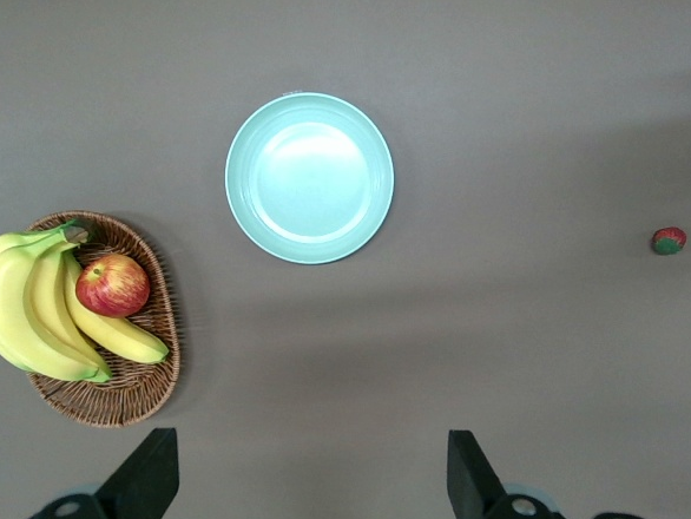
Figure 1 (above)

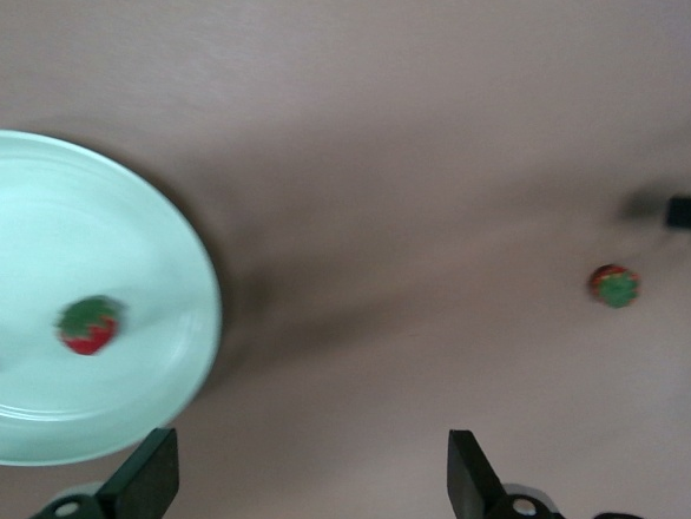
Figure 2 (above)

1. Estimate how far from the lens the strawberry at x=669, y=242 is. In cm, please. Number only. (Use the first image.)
54.2
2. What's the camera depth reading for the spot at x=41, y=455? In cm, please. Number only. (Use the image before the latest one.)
62.9
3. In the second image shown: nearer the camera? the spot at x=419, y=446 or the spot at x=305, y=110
spot at x=305, y=110
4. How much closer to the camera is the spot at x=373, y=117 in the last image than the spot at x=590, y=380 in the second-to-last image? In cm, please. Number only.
30.2
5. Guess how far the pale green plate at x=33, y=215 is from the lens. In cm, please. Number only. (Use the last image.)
25.3
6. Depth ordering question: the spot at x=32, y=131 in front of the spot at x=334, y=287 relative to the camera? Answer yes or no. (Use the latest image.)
yes
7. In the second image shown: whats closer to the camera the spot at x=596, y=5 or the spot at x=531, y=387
spot at x=596, y=5
